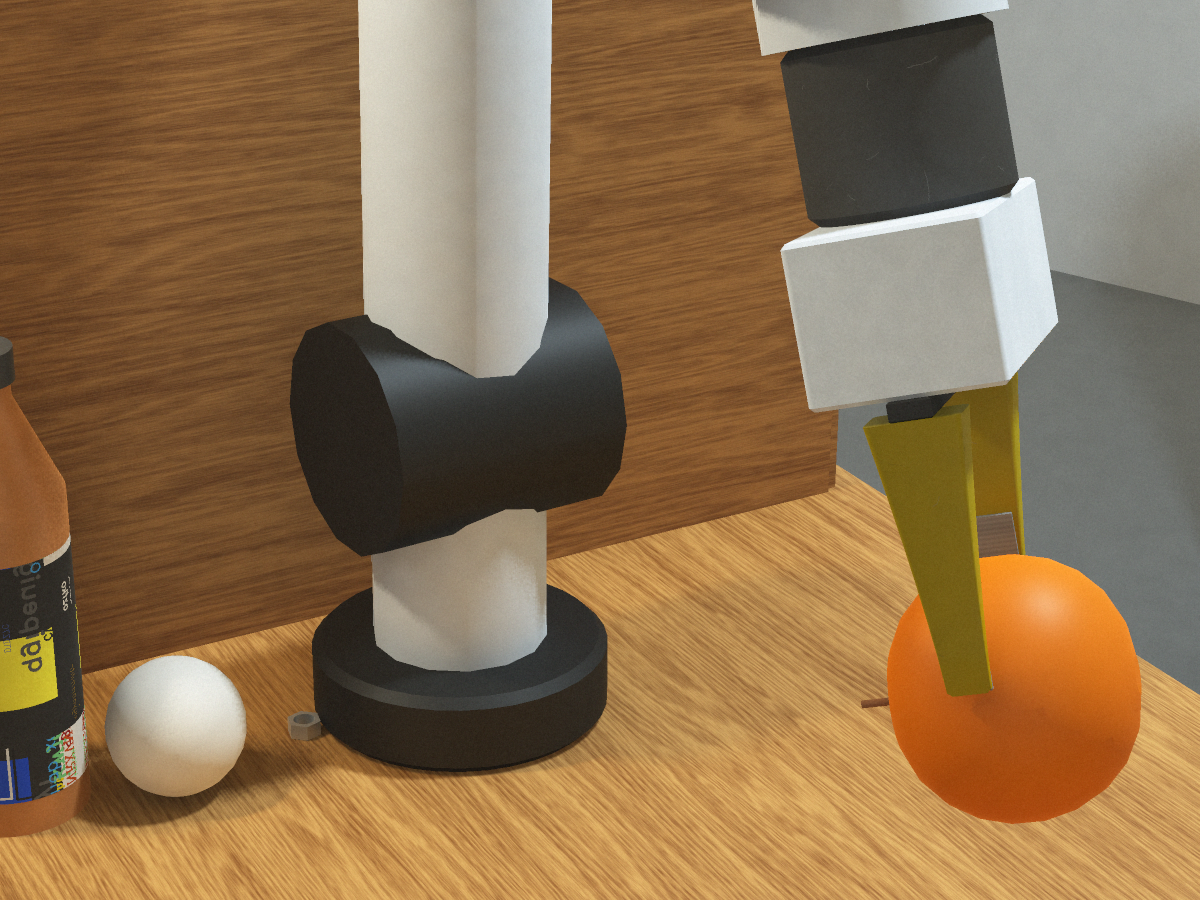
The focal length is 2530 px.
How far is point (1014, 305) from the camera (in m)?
0.734
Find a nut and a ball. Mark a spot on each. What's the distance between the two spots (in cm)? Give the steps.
Nut: pixel (304, 725), depth ~ 106.8 cm
Ball: pixel (175, 726), depth ~ 99.5 cm
Difference in the image plane ~ 4.3 cm
Depth difference = 106.8 - 99.5 = 7.3 cm
Total distance = sqrt(difference in the image plane**2 + depth difference**2) = sqrt(4.3**2 + 7.3**2) = 8.5 cm
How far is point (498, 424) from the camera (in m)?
1.005
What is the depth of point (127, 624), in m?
1.127
